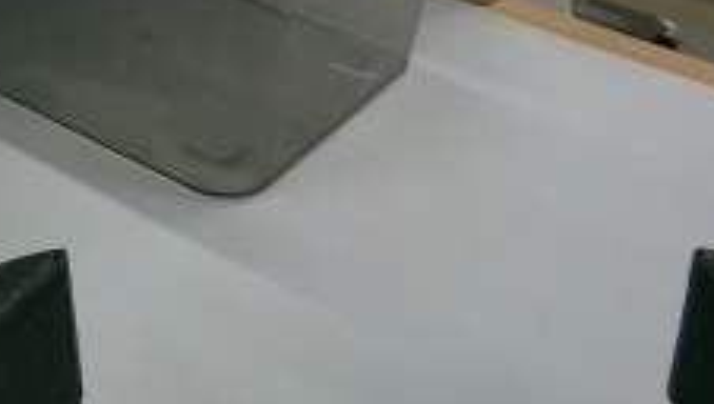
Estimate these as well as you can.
Point (627,194) to point (159,250), how far? Report lengths in centimetres.
Answer:
About 19.7 centimeters
Compute the depth of point (339,216) in camera coordinates. Report lengths in centimetres.
Answer:
About 25.6 centimeters
What's the z-distance of point (159,250) from the camera? Report lengths in centimetres.
Answer:
About 22.4 centimeters
Between point (522,105) and point (396,317), how far is it? Report lengths in centimetres.
Answer:
About 16.8 centimeters
